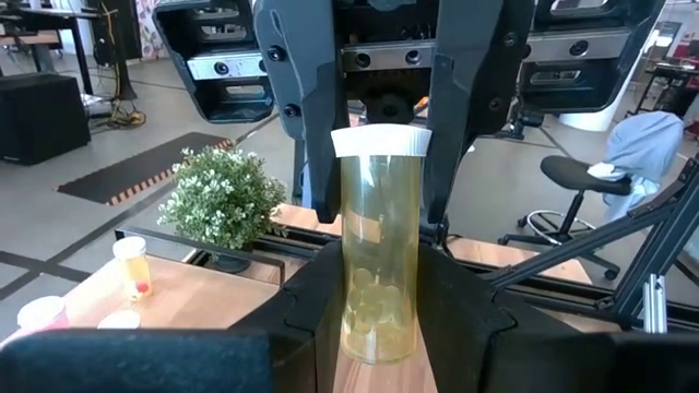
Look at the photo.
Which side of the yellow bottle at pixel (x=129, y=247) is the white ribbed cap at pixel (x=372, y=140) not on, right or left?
left
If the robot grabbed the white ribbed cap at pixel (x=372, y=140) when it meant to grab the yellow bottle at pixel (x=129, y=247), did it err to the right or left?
right
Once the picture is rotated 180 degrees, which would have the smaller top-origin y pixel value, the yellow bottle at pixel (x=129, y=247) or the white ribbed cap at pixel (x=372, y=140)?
the yellow bottle
